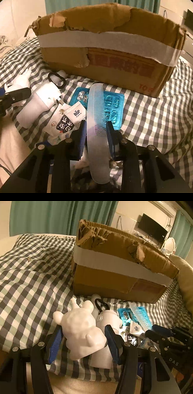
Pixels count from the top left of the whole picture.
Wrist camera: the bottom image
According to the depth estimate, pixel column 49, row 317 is 127 millimetres from the camera.
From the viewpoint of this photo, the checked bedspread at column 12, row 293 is 87 millimetres away.
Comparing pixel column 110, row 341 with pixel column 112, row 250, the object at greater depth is pixel column 112, row 250.
